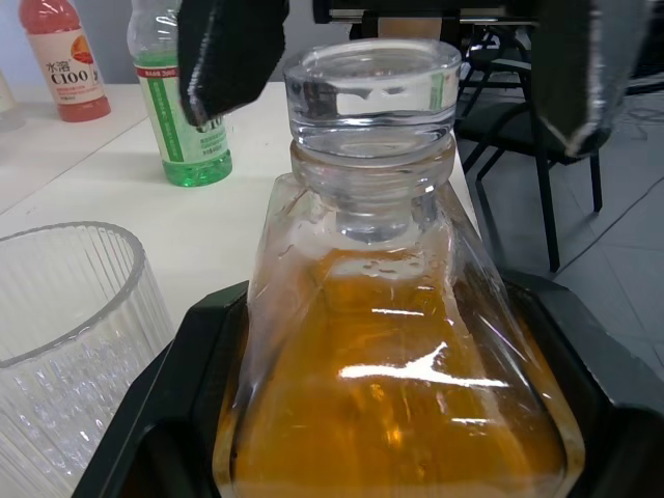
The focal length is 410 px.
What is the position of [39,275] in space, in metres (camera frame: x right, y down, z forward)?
(-0.106, 0.010, 0.146)

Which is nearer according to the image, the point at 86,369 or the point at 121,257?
the point at 86,369

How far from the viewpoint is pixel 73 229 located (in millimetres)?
149

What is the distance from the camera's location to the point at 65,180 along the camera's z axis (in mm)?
389

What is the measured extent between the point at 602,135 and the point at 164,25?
33.6 centimetres

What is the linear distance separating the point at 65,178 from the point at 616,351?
45.4 centimetres

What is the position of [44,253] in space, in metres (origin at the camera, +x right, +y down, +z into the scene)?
(-0.104, 0.002, 0.146)

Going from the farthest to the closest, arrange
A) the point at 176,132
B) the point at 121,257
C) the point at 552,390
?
the point at 176,132 > the point at 121,257 > the point at 552,390

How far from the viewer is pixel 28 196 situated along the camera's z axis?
1.198 ft

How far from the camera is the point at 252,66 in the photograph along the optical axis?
8.8 cm

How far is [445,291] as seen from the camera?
7.4 centimetres

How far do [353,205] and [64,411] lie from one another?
0.332 ft

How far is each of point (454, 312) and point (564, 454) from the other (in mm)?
26

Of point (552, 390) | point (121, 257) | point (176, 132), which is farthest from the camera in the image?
point (176, 132)

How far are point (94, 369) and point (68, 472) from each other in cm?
4.2

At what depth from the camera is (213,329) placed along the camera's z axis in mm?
68

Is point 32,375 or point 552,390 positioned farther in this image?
point 32,375

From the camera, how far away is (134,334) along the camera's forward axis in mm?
120

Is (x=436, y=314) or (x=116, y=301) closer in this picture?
(x=436, y=314)

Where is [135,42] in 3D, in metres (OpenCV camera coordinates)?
(-0.154, -0.161, 0.317)

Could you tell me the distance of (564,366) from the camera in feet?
0.20

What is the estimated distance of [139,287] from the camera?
0.12 m

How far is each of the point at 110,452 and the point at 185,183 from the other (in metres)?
0.34
